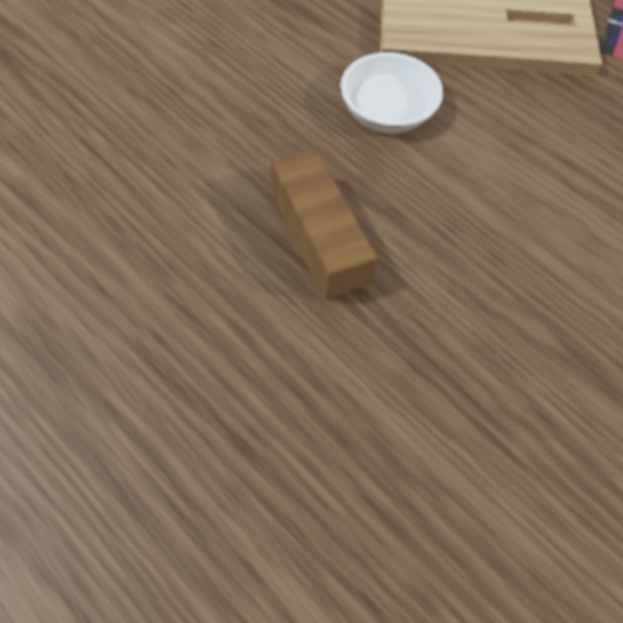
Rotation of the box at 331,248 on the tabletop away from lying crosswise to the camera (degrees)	67
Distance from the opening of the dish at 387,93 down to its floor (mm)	9
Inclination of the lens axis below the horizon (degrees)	60
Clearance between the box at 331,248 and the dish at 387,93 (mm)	38
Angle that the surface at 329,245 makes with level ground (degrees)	0
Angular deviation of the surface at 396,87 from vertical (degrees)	90
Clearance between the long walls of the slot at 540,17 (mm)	10
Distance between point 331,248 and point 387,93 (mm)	118
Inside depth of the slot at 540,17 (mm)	6
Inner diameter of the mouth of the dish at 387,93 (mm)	47
